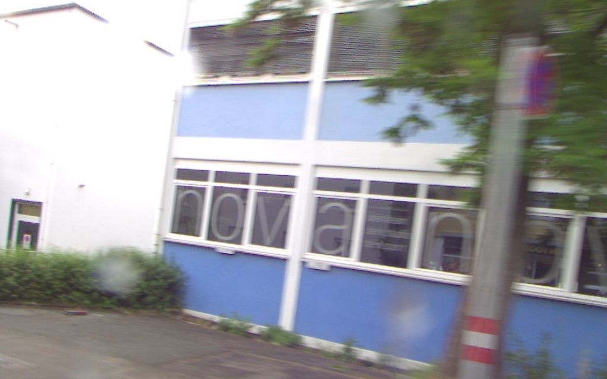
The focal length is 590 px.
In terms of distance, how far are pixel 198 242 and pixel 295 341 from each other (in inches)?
151

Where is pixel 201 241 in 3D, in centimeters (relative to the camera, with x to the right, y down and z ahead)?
(-250, 123, 1432)

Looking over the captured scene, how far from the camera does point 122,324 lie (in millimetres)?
9896

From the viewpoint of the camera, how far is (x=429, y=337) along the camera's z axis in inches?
437

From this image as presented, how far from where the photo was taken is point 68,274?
1209 centimetres

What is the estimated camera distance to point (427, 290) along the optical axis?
11.3 meters

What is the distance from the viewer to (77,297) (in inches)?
478

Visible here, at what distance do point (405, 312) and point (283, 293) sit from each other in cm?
287

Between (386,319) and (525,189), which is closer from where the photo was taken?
(525,189)

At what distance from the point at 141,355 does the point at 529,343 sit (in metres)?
6.78

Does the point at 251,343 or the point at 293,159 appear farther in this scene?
the point at 293,159

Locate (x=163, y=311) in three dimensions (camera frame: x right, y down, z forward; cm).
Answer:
(-332, 277, 1360)

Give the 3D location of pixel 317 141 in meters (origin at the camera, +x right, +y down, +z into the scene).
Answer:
(0.29, -0.98, 13.03)

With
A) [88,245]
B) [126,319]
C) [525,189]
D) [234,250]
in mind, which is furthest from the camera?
[88,245]

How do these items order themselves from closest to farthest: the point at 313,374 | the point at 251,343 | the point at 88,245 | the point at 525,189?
the point at 525,189 → the point at 313,374 → the point at 251,343 → the point at 88,245

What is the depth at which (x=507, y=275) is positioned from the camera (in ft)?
21.1

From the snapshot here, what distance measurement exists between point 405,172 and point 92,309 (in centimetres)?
709

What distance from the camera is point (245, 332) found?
1229cm

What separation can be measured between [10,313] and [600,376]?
9.60m

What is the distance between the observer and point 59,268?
1197cm

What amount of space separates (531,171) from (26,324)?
25.0ft

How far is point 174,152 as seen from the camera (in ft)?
49.6
